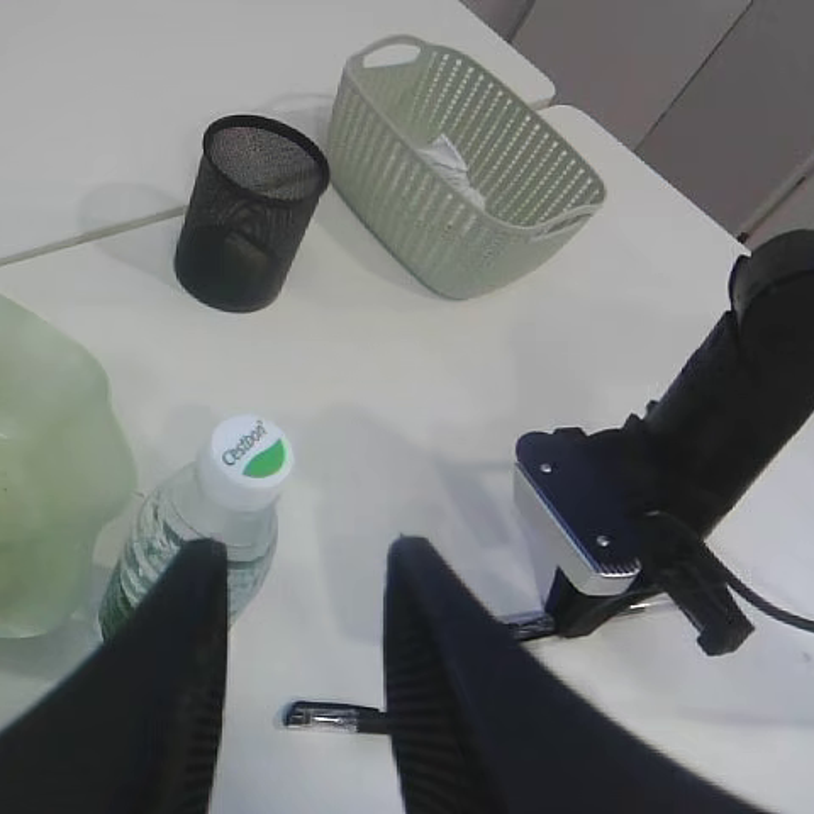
- Going by the picture, should the bottle cap at pixel (245, 465) be shifted right or left to make it more off-centre? Return JSON.
- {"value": "left"}
- If someone assumed the basket at pixel (463, 246) was exactly as large as the bottle cap at pixel (245, 465), would they underestimate or overestimate the size of the basket at pixel (463, 246)? Return JSON.
- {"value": "underestimate"}
- Cutting the print down the middle and keeping only the right piece, would you still have most of the wavy green plate at pixel (22, 458)? Return JSON.
- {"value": "no"}
